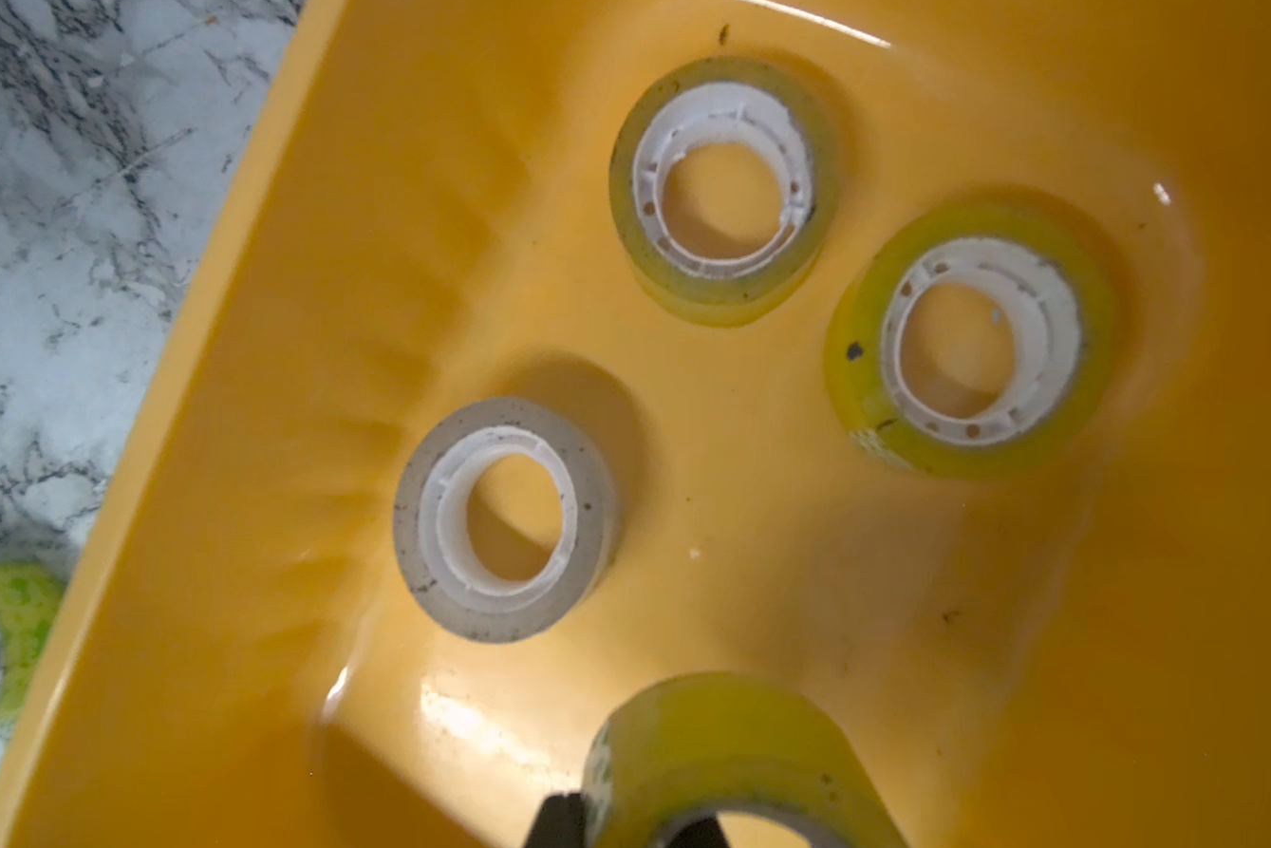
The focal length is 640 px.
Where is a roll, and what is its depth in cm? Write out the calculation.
Position in the image: (726, 98)
Opposite edges: (614, 148), (825, 228)
Span in the image = sqrt((825 - 614)**2 + (228 - 148)**2) = 226 px
True span ~ 4.4 cm
Distance = focal length * true span / span in the image = 640 * 4.4 / 226 = 12.5 cm
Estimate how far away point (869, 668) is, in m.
0.138
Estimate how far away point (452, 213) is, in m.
0.125
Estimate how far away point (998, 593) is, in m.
0.134
